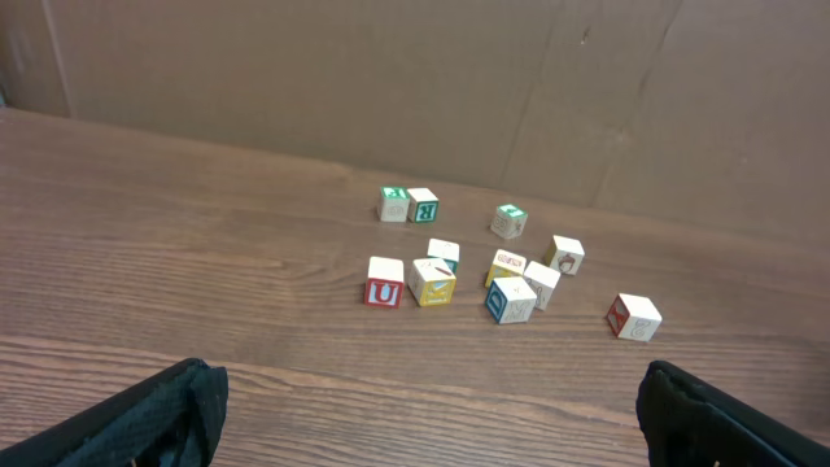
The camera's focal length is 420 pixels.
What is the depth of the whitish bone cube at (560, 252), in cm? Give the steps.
Real size ~ 3.6 cm
Endpoints: (549, 248), (582, 261)
Apparent size = sqrt((582 - 549)**2 + (261 - 248)**2) = 35 px
Distance from the camera = focal length * real size / apparent size = 420 * 3.6 / 35 = 43.2 cm
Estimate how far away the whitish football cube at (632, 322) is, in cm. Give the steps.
Real size ~ 4.0 cm
Endpoints: (630, 339), (637, 296)
Apparent size = sqrt((637 - 630)**2 + (339 - 296)**2) = 44 px
Distance from the camera = focal length * real size / apparent size = 420 * 4.0 / 44 = 38.2 cm
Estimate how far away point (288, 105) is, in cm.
58.6
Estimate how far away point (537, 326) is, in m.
0.376
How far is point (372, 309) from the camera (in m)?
0.358
